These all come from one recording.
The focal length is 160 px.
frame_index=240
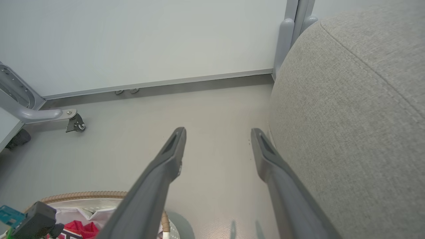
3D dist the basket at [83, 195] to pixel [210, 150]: 12 in
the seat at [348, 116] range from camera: 6 in
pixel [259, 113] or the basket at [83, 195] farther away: pixel [259, 113]
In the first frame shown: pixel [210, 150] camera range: 19 in
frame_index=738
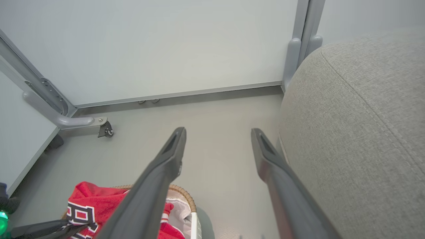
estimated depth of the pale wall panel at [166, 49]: 22 in
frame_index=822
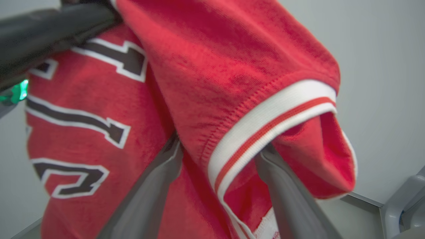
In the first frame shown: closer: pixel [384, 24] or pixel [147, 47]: pixel [384, 24]
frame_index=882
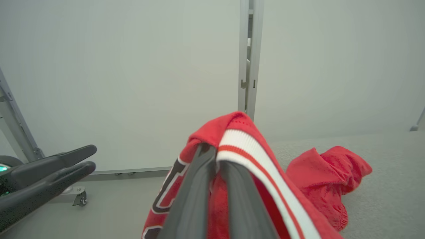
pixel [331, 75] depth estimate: 28 in
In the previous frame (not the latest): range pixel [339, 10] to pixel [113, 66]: 21 in
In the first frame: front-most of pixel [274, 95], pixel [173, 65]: pixel [274, 95]
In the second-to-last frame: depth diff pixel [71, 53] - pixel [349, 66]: -14 in
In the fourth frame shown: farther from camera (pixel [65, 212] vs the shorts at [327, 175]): pixel [65, 212]
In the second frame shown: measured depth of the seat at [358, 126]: 7 in
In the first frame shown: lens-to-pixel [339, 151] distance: 6 in
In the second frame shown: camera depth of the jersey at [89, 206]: 9 in
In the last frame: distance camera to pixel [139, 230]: 24 in
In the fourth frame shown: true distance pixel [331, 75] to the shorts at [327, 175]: 25 in
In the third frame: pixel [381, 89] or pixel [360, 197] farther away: pixel [360, 197]
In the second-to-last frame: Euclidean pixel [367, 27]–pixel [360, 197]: 22 in
